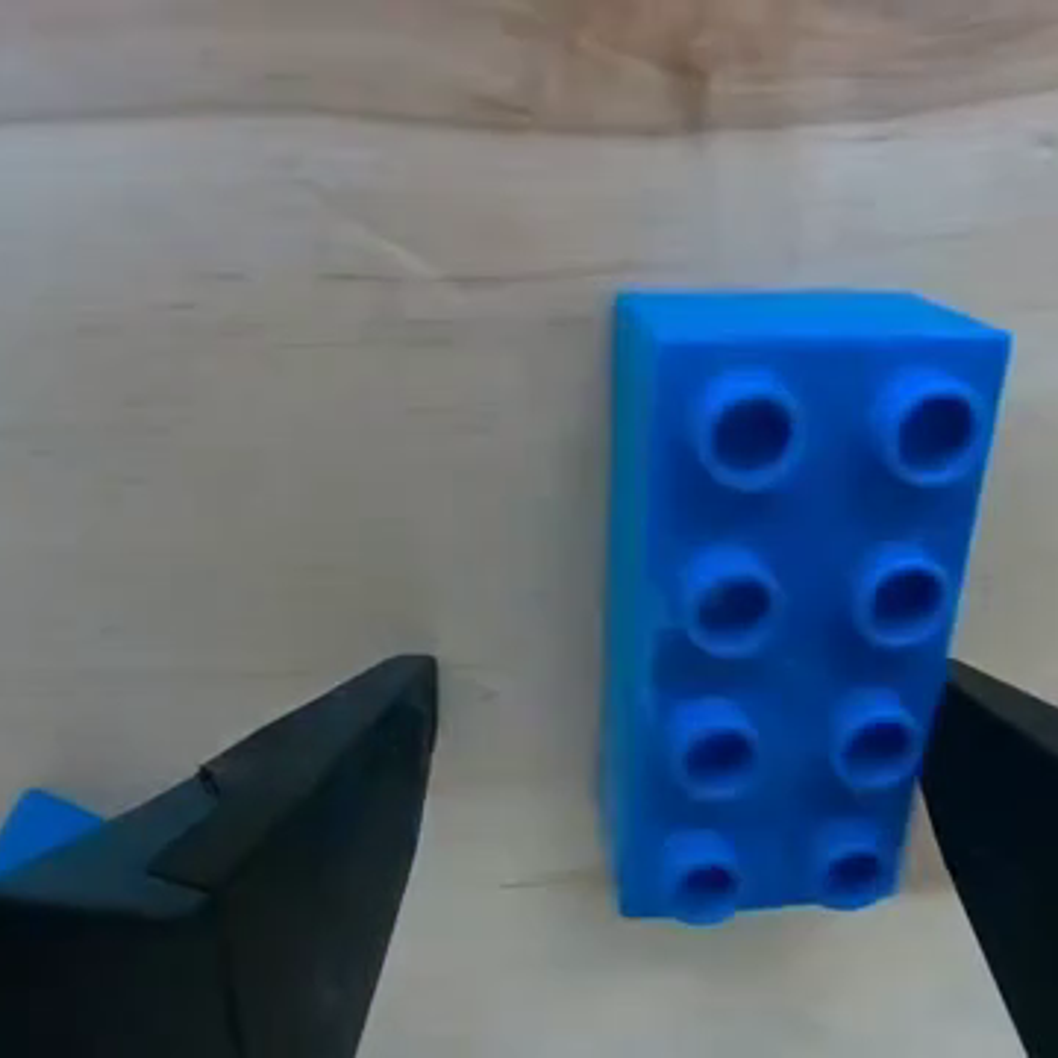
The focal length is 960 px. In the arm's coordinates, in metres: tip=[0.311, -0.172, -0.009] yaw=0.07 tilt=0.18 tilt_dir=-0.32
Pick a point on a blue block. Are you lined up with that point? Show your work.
Blue block: pixel (794, 598)
Going straight down, the gripper lands at: (687, 703)
Gap right in the image ≈ 0.005 m
Gap up in the image ≈ 0.023 m
Image right, in the arm's axes = (cos(yaw), sin(yaw)) = (cos(0.07), sin(0.07)) = (0.998, 0.070)
Image up, in the arm's axes = (-sin(yaw), cos(yaw)) = (-0.070, 0.998)
Move = gap right × image right + gap up × image up = 0.005 × (0.998, 0.070) + 0.023 × (-0.070, 0.998) = (0.003, 0.023) m
Goal = tip + move = (0.311, -0.172) + (0.003, 0.023) = (0.314, -0.149) m
Length of the move = √(0.003² + 0.023²) = 0.023 m
Lined up (within 0.02 m)? 0.023 ≥ 0.02, so no
